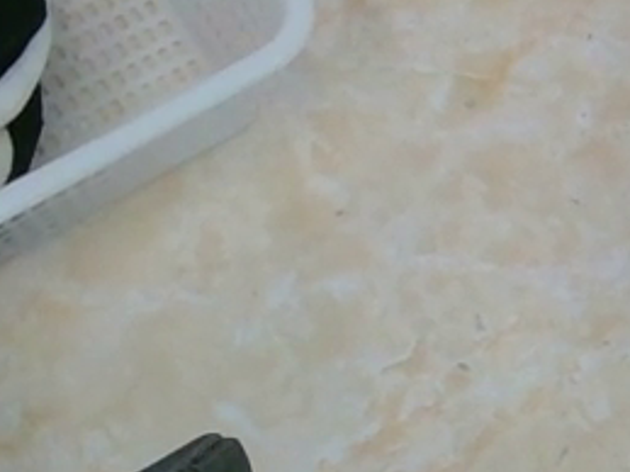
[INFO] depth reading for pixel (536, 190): 23.0 inches
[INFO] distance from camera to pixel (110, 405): 21.8 inches
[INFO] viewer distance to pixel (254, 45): 22.7 inches
